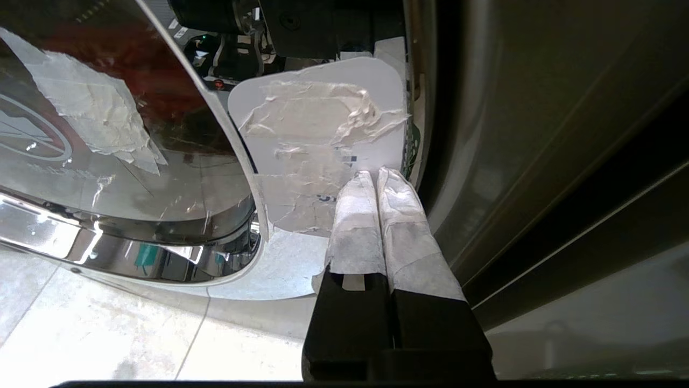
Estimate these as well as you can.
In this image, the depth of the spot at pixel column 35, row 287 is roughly 67.3 cm.
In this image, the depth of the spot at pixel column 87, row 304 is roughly 65.4 cm.
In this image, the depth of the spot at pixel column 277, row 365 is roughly 59.4 cm.
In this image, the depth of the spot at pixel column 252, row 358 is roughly 60.0 cm.
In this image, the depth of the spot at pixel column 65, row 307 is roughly 65.2 cm.
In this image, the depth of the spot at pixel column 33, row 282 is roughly 67.8 cm.
